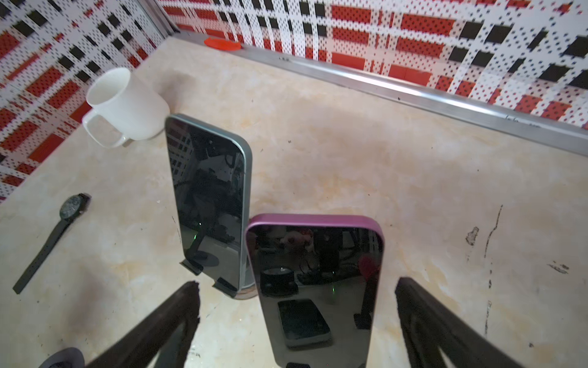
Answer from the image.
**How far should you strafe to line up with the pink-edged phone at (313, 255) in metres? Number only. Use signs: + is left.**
-0.008

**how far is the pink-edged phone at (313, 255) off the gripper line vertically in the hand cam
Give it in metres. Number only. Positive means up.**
0.008

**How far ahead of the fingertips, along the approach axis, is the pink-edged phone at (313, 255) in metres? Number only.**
0.017

